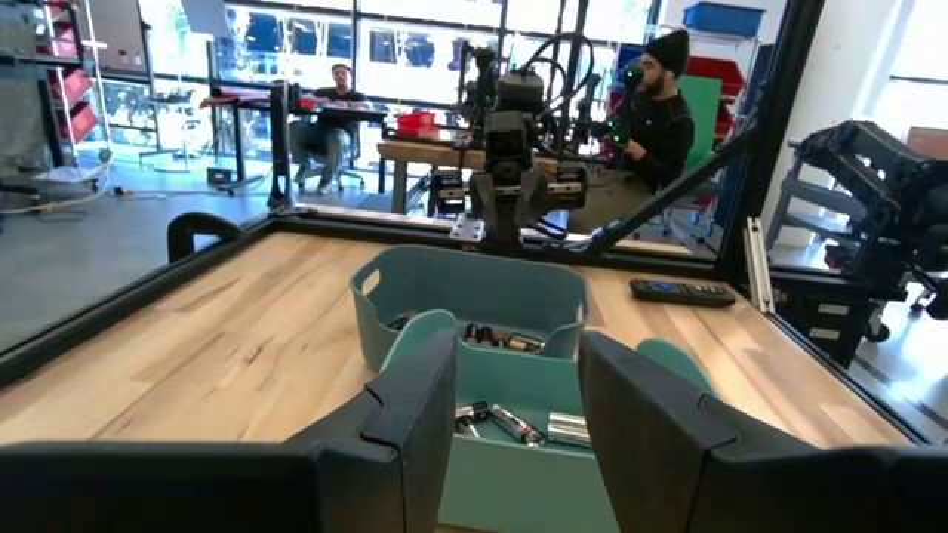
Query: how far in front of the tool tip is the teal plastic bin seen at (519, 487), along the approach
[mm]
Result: Close to 105 millimetres.
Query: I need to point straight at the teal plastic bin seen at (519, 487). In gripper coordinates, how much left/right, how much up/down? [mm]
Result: You'd move 12 millimetres right and 140 millimetres down.
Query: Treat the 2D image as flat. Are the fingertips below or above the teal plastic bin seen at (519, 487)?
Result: In the 2D image, the fingertips are above the teal plastic bin seen at (519, 487).
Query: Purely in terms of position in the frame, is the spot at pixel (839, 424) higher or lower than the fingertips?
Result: In the frame, the spot at pixel (839, 424) appears lower than the fingertips.
